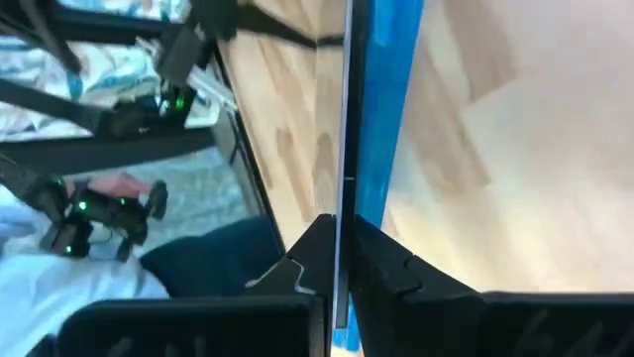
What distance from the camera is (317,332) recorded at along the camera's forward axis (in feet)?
0.13

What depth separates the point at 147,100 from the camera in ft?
2.10

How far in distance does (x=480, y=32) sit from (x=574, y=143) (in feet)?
0.26

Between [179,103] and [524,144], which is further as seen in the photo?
[179,103]

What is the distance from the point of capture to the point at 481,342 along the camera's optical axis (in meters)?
0.04

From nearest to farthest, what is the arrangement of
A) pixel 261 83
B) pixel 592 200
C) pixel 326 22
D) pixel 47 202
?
pixel 592 200
pixel 326 22
pixel 261 83
pixel 47 202

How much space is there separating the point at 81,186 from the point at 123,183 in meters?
0.06

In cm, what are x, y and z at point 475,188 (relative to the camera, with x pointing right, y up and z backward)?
(10.0, -0.6, -20.2)

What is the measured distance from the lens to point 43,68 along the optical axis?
2.27m

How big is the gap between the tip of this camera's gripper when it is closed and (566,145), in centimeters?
13.1

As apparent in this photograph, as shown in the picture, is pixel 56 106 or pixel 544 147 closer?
pixel 544 147

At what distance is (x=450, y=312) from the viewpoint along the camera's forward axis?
0.04 meters

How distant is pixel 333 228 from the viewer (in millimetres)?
93

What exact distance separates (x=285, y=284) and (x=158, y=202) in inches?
24.45

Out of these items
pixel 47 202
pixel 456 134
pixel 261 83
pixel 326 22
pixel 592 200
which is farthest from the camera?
pixel 47 202

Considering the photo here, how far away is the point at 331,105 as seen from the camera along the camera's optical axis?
0.979ft

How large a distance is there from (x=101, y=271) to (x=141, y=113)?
1.013 ft

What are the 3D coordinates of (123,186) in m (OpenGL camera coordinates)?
(-0.350, -0.014, -0.582)

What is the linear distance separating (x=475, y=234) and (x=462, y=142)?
0.197 ft

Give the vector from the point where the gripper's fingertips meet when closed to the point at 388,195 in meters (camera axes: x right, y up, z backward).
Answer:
(0.048, 0.005, -0.152)

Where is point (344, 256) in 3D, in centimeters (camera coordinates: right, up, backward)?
(0.8, -2.2, -9.0)

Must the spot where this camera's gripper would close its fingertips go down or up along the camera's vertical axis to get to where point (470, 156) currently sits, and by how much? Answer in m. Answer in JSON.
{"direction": "up", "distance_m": 0.033}

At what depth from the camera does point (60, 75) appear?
7.688 ft

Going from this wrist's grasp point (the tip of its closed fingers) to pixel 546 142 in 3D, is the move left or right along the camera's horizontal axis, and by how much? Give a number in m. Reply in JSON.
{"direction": "right", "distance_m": 0.110}

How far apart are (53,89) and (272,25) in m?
2.83

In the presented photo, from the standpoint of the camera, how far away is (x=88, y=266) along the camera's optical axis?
59.9 centimetres

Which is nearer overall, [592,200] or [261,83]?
[592,200]
